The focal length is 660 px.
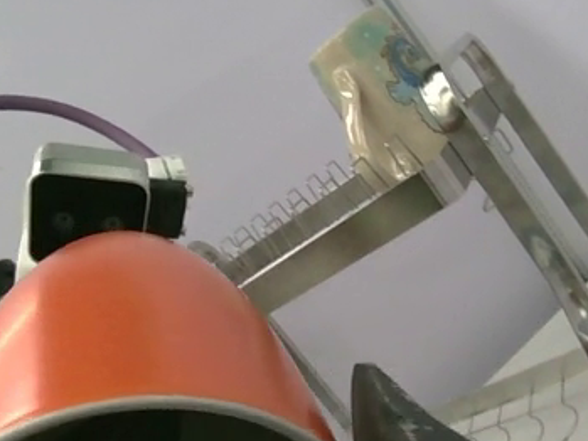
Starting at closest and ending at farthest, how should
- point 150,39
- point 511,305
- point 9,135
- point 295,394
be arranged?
1. point 295,394
2. point 9,135
3. point 150,39
4. point 511,305

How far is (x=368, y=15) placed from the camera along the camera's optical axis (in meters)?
0.516

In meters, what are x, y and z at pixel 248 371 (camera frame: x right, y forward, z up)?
(-0.008, 0.110, -0.026)

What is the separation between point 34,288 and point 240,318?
42mm

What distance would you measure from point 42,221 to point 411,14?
86.2 cm

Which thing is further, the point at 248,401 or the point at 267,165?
the point at 267,165

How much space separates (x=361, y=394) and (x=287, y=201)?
0.798 m

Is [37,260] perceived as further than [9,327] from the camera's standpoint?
Yes

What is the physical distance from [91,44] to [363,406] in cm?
84.6

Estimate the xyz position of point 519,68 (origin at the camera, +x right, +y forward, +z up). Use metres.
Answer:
(0.296, 0.893, 0.198)

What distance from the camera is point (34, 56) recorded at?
0.864 meters

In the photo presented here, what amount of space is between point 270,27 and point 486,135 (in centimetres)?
58.2

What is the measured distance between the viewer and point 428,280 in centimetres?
98.4

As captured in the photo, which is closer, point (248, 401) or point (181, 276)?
point (248, 401)

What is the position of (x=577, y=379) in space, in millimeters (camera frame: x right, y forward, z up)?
(304, 698, -171)

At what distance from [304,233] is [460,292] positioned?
1.177 feet

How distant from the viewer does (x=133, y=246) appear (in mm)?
150

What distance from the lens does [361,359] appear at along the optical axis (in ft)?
3.072

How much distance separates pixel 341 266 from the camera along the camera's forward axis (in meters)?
0.464

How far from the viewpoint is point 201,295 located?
0.434ft

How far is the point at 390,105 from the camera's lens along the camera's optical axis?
505 millimetres

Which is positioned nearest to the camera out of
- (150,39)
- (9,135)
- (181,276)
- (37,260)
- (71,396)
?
(71,396)

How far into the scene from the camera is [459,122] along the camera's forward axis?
442 mm
